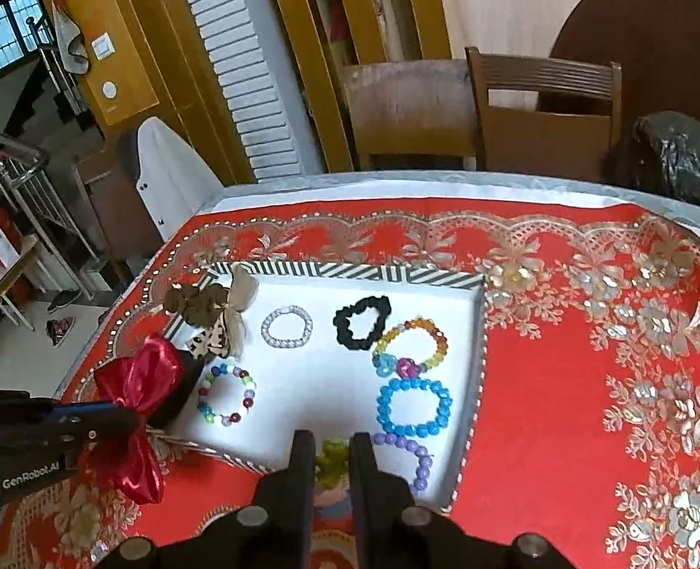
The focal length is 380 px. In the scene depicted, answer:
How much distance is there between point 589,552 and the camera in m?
0.182

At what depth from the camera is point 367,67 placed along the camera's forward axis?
3.000ft

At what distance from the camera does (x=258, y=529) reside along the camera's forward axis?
0.224 ft

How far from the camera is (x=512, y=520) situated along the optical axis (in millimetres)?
218

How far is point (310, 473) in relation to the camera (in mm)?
96

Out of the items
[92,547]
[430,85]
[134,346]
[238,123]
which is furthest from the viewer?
[238,123]

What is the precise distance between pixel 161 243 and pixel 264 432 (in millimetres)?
967

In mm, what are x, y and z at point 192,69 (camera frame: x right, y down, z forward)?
(-477, -710, 1003)

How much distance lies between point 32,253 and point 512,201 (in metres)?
2.754

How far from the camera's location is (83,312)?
6.445ft

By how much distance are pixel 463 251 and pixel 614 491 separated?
314mm

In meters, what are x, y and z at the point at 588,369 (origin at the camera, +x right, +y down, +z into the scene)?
(0.224, 0.070, 0.297)

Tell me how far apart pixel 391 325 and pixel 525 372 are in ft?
0.458

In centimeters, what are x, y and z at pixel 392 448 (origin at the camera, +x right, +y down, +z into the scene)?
(3.5, 12.9, 28.0)

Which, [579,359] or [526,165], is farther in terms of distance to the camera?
[526,165]

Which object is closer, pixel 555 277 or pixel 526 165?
pixel 555 277

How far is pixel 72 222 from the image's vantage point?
6.203 feet

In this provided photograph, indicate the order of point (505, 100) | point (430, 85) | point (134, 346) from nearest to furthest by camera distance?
point (134, 346) < point (505, 100) < point (430, 85)

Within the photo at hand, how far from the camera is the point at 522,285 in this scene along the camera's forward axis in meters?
0.390

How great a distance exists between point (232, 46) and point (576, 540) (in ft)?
4.234

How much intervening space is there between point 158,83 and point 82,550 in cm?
122.1

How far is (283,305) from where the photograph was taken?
431 millimetres

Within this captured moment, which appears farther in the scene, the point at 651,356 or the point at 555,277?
the point at 555,277
